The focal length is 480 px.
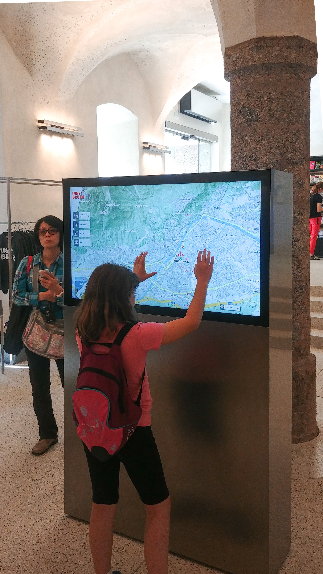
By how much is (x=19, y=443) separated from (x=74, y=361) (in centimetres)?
135

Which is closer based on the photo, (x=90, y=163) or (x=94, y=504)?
(x=94, y=504)

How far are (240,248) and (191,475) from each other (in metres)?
0.97

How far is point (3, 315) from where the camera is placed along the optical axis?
6.89m

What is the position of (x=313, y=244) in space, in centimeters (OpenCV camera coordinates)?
(312, -88, 986)

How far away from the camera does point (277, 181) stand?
66.7 inches

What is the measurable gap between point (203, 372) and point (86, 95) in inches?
296

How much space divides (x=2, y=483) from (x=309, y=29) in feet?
10.7

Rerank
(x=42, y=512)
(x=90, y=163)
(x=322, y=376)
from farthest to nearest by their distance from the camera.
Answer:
(x=90, y=163), (x=322, y=376), (x=42, y=512)

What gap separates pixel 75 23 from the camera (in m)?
6.89

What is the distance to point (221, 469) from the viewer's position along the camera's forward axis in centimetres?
191

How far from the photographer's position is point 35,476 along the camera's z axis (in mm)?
2795

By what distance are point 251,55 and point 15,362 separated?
12.6ft

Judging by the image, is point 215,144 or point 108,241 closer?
point 108,241

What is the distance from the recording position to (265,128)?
2.98 meters

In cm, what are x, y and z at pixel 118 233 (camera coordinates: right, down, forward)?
(-18, -23, 203)

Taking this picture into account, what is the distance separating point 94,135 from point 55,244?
627 centimetres

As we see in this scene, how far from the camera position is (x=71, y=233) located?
214cm

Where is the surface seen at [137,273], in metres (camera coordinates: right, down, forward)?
(-0.10, -0.06, 1.93)

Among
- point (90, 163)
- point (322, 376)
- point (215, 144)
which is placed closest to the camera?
point (322, 376)

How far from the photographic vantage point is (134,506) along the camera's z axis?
7.05 feet

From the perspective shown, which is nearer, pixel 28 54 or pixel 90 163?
pixel 28 54

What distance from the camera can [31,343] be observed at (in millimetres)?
2889
